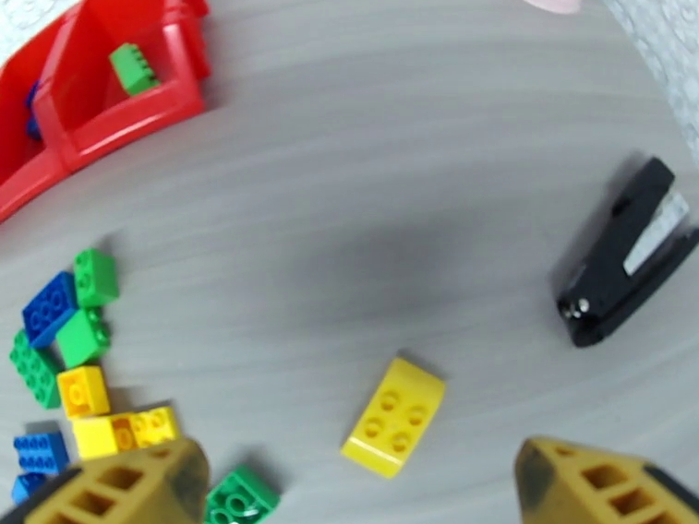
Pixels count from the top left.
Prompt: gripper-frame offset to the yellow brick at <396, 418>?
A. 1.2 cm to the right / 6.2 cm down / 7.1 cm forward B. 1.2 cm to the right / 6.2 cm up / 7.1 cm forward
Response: A.

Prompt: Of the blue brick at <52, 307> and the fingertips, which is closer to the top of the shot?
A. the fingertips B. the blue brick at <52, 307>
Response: B.

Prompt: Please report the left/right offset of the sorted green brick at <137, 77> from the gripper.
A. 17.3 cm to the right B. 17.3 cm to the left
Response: B.

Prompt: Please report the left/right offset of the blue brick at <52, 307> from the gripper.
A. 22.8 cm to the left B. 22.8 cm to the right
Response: A.

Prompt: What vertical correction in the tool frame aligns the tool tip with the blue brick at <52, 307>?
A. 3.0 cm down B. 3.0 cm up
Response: A.

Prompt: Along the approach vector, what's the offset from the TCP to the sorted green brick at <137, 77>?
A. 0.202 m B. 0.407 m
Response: A.

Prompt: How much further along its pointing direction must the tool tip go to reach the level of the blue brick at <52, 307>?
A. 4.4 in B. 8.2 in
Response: A.

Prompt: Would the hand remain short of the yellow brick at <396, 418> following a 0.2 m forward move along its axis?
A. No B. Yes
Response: A.

